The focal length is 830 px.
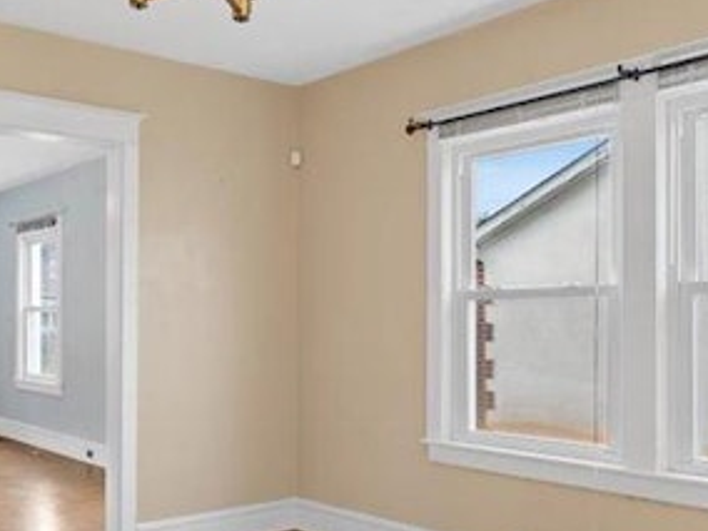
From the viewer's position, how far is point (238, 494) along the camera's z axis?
482cm

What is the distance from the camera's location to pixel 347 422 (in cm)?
487

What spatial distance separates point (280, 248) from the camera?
5147 mm

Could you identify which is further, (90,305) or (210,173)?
(90,305)

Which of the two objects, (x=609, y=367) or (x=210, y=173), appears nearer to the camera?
(x=609, y=367)

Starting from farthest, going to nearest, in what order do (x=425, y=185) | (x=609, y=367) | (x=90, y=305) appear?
(x=90, y=305) → (x=425, y=185) → (x=609, y=367)

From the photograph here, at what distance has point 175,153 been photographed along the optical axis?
4627 mm

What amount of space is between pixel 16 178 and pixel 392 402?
5.12 metres

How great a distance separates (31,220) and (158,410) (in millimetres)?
4292

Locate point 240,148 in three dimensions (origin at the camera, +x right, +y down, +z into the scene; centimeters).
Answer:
(-70, -70, 496)

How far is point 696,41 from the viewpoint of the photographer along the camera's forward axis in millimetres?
3549

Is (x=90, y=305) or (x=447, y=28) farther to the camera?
(x=90, y=305)

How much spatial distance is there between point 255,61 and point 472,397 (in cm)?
222

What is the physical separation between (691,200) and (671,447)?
3.30 feet

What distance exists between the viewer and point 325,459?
16.3ft

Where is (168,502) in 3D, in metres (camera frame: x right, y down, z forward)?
(-1.04, 1.33, 4.47)

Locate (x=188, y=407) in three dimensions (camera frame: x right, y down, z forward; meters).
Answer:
(-0.95, 0.82, 4.62)

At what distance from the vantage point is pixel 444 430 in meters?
4.38

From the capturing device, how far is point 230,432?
15.8ft

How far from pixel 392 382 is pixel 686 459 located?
1.56m

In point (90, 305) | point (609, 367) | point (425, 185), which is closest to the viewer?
point (609, 367)

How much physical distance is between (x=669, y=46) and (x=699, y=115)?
307mm

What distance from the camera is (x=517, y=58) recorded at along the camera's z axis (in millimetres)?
4171
